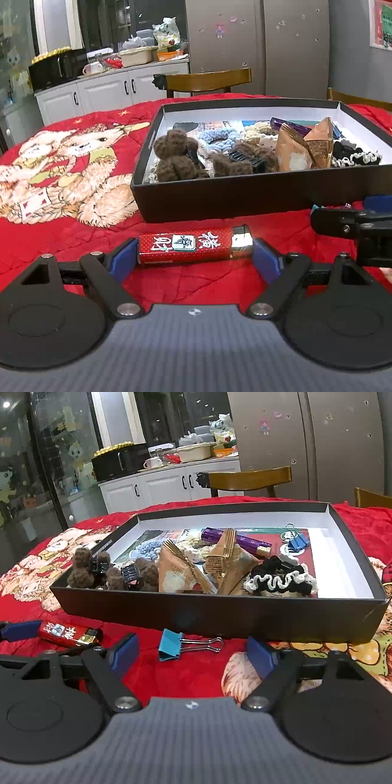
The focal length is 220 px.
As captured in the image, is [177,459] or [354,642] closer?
[354,642]

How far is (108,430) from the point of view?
188.7 centimetres

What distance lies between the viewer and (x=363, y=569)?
0.158 meters

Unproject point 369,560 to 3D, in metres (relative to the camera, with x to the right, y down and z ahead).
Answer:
(0.148, -0.022, 0.149)

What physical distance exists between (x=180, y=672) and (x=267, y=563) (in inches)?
5.15

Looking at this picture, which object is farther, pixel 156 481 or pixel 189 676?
pixel 156 481

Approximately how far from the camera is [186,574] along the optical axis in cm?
20.2

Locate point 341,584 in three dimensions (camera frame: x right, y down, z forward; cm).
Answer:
(14.0, -0.2, 18.4)

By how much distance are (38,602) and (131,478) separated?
182.1 cm

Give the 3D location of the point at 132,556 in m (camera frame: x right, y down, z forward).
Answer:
(-0.083, -0.041, 0.286)

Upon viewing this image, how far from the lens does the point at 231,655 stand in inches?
6.29

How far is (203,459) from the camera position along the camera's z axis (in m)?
1.617

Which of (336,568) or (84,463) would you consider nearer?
(336,568)

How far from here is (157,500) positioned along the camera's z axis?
184.7 cm

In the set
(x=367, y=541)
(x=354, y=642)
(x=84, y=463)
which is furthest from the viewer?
(x=84, y=463)

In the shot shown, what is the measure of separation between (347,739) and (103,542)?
34.4 cm

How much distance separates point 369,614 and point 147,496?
78.53 inches

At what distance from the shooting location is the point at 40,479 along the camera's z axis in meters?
1.397

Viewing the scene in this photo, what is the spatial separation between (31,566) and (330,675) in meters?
0.564

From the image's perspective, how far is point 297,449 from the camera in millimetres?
995

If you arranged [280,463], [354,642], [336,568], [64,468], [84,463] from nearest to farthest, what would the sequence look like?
[354,642]
[336,568]
[280,463]
[64,468]
[84,463]

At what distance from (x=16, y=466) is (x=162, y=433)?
57.04 inches

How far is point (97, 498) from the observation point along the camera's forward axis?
208.6 cm
